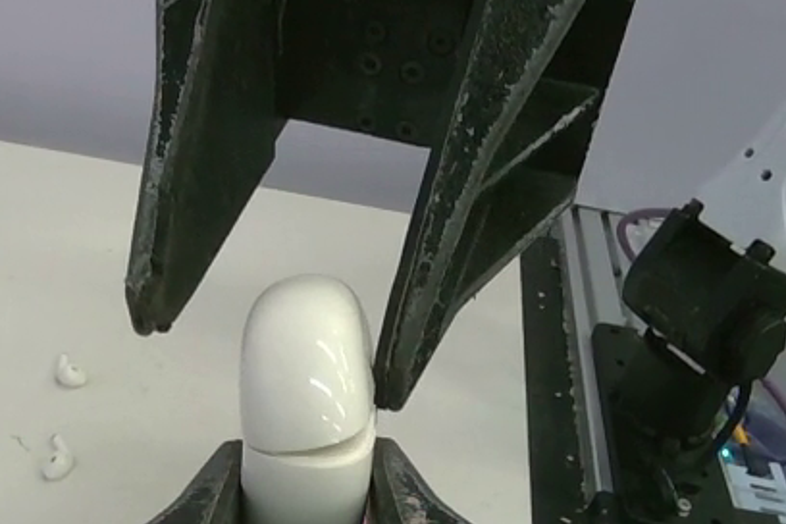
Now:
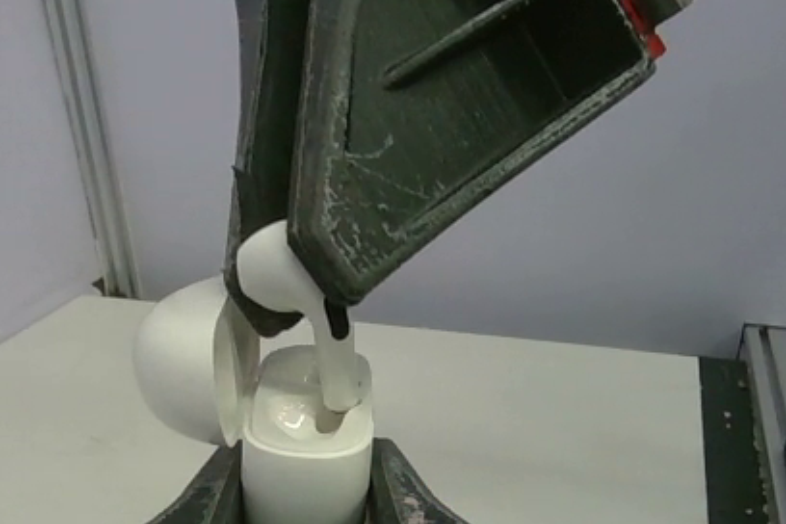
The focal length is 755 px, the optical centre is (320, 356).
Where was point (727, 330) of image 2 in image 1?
hidden
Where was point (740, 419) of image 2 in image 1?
[552, 299]
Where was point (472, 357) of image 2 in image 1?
[302, 221]
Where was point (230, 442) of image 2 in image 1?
moved
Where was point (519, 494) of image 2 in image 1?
hidden
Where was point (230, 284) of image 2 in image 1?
moved
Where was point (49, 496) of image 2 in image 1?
out of view
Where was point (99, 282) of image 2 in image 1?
out of view
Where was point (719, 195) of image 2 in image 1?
hidden
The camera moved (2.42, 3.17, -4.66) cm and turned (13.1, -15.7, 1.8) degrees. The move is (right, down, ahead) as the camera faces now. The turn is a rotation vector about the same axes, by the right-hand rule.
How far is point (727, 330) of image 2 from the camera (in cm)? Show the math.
In image 1: hidden, so can't triangulate
Estimated depth ≈ 73.9 cm
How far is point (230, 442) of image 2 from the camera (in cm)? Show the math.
In image 1: it moved, so can't triangulate
Estimated depth ≈ 11.3 cm
